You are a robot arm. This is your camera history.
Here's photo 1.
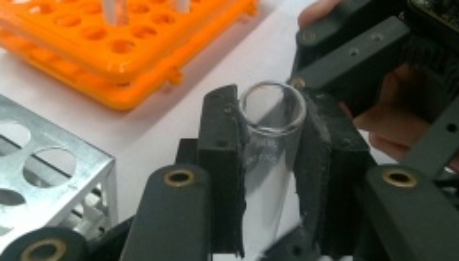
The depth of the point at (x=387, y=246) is 6.5 centimeters.
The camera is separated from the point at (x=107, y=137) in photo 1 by 25.0 centimeters.
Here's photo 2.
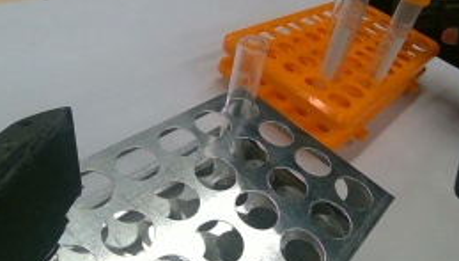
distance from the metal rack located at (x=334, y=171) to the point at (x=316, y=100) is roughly 9.9 centimeters
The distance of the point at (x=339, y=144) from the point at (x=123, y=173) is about 18.8 centimeters.
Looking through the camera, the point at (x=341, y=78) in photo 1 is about 14.4 centimeters away.
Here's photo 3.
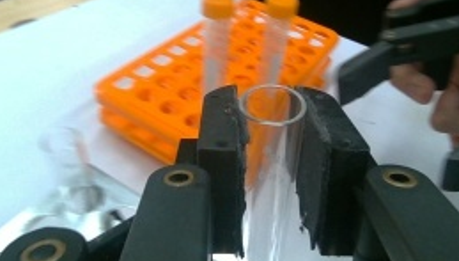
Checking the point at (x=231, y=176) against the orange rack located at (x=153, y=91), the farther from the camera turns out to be the orange rack located at (x=153, y=91).
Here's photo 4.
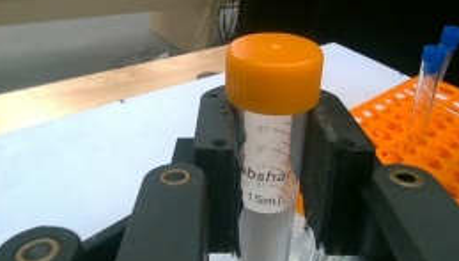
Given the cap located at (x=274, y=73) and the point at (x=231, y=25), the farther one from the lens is the point at (x=231, y=25).
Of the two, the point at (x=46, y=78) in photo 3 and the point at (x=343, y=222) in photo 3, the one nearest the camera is the point at (x=343, y=222) in photo 3.
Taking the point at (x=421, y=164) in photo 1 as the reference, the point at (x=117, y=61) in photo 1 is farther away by 11.0 centimeters.
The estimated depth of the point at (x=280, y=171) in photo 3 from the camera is 9.4 centimeters.
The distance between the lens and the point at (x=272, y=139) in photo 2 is 20.9 centimeters.
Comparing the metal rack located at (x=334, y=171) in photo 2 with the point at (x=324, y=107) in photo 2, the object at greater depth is the point at (x=324, y=107) in photo 2.
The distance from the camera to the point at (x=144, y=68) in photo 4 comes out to 51.6 centimeters.
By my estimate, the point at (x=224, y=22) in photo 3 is 24.1 centimeters from the camera.
